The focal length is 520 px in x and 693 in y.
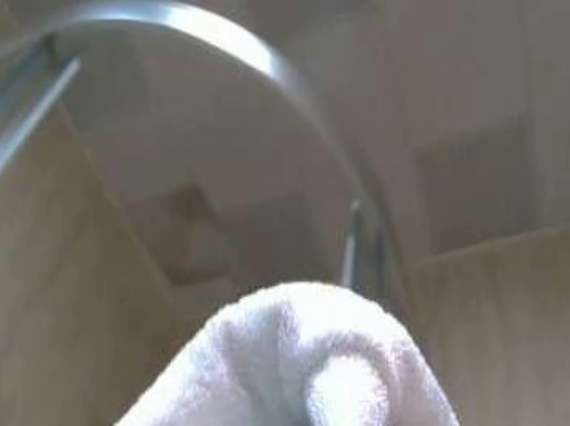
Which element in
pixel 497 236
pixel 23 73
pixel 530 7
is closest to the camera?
pixel 23 73

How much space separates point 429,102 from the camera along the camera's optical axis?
1317 millimetres

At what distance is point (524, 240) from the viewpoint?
143.0 centimetres

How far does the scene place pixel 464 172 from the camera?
54.34 inches

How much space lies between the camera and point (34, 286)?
133.4 cm

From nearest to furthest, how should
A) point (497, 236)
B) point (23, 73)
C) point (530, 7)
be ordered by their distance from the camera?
point (23, 73) → point (530, 7) → point (497, 236)

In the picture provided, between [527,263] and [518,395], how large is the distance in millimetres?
346

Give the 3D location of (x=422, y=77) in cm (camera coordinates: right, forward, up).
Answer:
(34.4, 129.4, 25.2)

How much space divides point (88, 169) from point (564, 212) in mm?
1355

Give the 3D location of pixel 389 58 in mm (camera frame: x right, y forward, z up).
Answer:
(259, 1291, 283)

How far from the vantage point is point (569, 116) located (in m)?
1.258

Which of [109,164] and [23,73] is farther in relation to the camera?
[109,164]

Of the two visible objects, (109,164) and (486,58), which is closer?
(486,58)

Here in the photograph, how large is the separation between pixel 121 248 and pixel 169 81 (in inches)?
17.57

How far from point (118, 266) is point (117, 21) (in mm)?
788

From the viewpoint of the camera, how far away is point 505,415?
1129 millimetres

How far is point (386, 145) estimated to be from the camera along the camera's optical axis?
1393 mm

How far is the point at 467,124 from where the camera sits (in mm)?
1321

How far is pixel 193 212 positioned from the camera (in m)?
1.244

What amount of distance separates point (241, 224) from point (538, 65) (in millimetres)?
865

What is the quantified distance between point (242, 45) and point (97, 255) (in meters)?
0.823

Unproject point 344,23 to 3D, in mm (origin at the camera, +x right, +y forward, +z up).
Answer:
(147, 1279, 340)

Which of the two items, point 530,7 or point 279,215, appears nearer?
point 530,7
